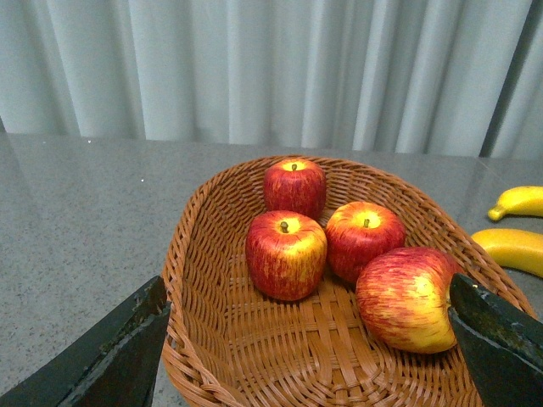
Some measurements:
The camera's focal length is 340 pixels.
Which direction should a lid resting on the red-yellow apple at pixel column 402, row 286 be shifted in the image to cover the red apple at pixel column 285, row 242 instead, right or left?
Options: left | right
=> left
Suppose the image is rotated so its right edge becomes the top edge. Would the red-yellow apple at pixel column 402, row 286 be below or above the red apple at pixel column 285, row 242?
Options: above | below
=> above
